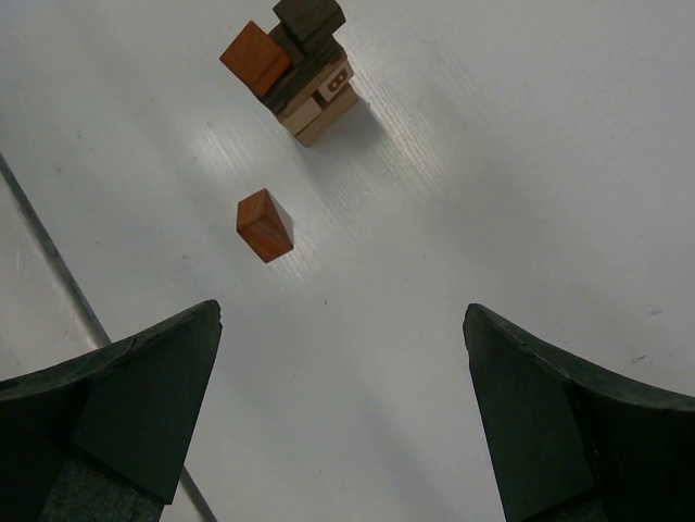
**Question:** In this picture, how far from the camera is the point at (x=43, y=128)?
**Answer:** 41.6 cm

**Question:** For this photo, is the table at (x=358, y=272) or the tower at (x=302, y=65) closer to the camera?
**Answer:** The tower

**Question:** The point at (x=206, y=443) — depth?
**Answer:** 38.0 cm

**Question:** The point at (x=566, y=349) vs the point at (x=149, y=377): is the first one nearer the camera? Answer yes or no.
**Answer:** No

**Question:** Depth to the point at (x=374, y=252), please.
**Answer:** 35.2 cm

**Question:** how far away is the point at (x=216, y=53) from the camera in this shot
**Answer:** 38.1 cm

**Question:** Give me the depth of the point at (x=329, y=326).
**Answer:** 35.9 cm

